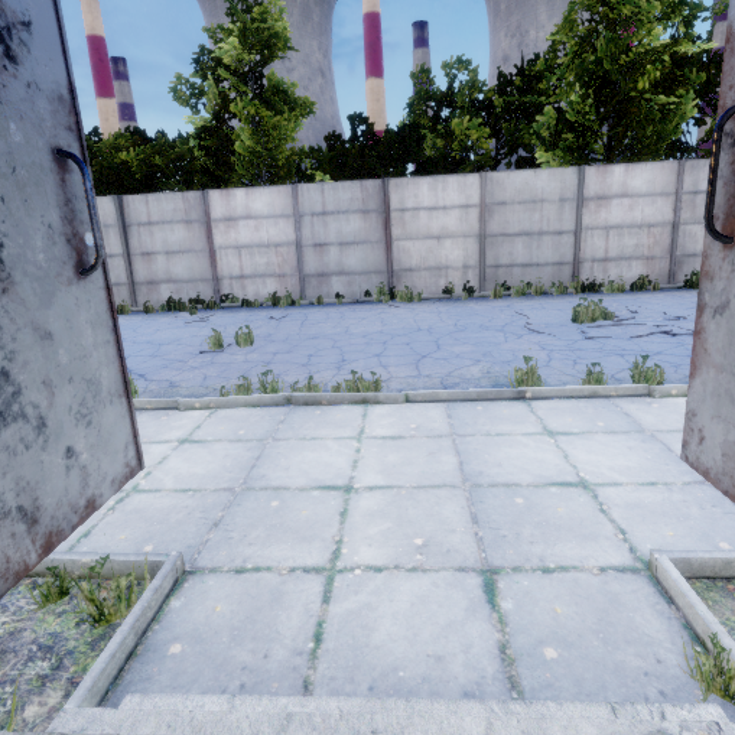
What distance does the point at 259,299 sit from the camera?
15316 mm

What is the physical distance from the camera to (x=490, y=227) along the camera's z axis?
14.0 m

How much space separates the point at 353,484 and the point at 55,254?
3.10m

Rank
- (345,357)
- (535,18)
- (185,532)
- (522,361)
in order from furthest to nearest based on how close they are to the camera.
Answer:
(535,18) > (345,357) > (522,361) > (185,532)

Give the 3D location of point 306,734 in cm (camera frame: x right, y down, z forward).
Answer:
(-19, 117, 156)

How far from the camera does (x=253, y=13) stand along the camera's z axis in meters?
15.2

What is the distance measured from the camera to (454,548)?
3278 mm

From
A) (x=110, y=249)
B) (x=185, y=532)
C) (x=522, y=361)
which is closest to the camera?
(x=185, y=532)

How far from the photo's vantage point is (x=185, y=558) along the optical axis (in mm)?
3356

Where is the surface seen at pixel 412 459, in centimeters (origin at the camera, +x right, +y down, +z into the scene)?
(43, 88, 452)

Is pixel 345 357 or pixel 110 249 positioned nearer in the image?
pixel 345 357

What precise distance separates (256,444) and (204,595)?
85.2 inches

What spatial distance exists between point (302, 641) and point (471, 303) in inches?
456

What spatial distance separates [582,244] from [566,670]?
14.0 meters

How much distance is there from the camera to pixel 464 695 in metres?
2.29

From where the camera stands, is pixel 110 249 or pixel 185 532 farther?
pixel 110 249

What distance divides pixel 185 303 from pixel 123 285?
8.68 ft

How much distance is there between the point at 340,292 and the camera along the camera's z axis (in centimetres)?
1504

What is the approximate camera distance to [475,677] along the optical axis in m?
2.36

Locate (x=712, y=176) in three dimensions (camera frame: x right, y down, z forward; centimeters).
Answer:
(111, -61, 143)

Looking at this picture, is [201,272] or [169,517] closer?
[169,517]

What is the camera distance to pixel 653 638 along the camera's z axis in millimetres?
2501

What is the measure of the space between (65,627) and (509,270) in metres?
13.9
